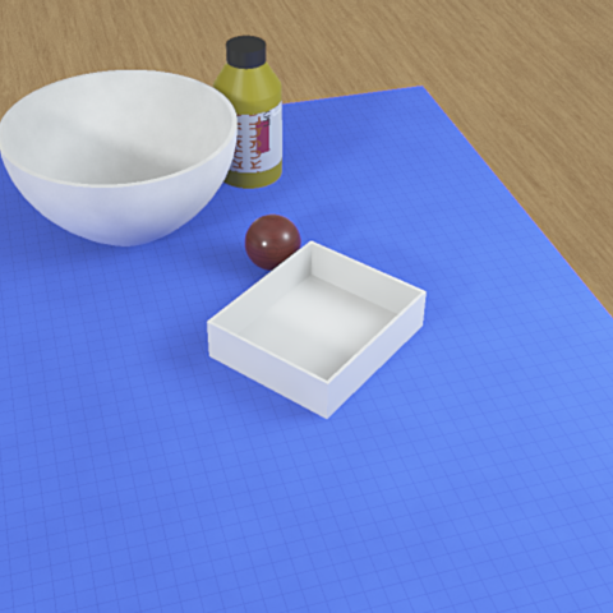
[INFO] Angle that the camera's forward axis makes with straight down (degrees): 51
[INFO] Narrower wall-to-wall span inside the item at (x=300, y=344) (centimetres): 8.9
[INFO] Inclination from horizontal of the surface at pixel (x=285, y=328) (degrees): 0
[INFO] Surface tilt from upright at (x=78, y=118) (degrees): 21
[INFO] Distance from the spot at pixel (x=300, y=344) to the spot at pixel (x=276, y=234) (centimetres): 8.4
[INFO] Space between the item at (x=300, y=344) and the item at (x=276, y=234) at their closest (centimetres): 0.7
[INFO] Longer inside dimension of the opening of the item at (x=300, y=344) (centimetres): 10.5
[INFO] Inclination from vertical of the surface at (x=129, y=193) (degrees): 3
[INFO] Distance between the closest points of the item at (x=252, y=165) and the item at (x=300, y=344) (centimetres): 11.8
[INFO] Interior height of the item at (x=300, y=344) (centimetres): 2.7
